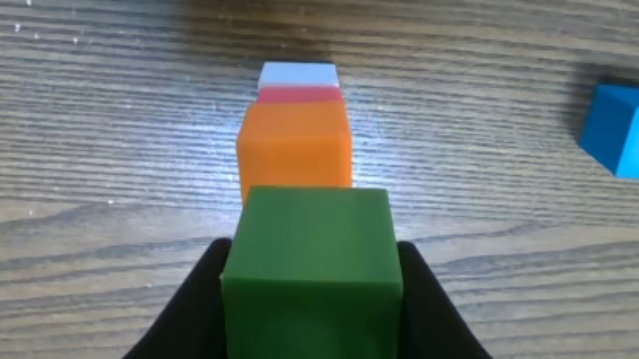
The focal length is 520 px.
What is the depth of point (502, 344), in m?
0.230
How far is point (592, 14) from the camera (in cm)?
18.3
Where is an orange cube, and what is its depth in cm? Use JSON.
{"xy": [293, 142], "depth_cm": 11.8}
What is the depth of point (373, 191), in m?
0.102
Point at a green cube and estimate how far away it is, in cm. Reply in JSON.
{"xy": [310, 276], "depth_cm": 8.0}
